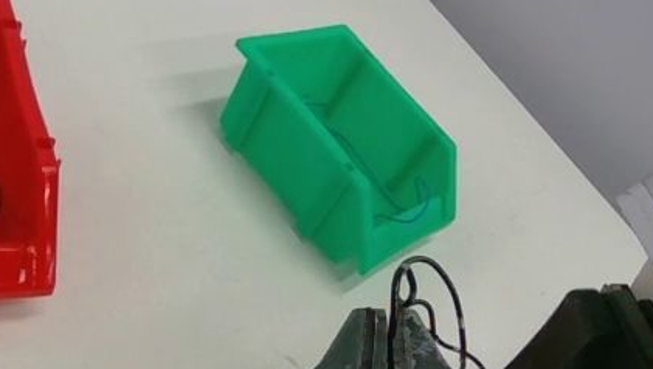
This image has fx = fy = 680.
Query: Depth to the surface at (87, 64), please. Report lengths in mm. Answer in JSON.
Result: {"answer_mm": 522}
Query: Depth to the surface at (14, 151), please. Report lengths in mm. Answer in JSON.
Result: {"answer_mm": 375}
Query: Depth to the surface at (61, 55), please. Report lengths in mm. Answer in JSON.
Result: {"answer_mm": 517}
